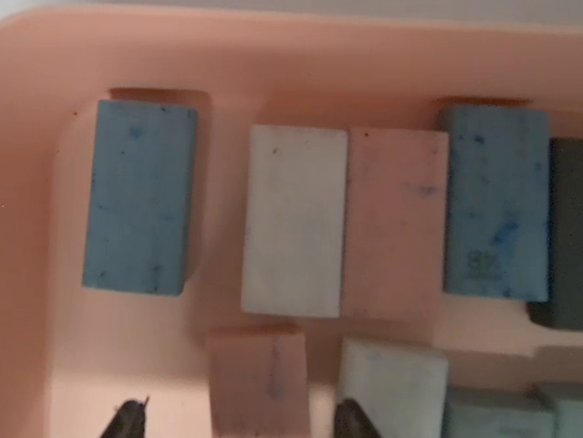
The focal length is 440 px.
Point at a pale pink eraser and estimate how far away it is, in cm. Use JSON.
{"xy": [397, 162], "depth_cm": 11.0}
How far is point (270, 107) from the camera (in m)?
0.116
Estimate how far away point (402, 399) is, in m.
0.108
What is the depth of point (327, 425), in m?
0.119
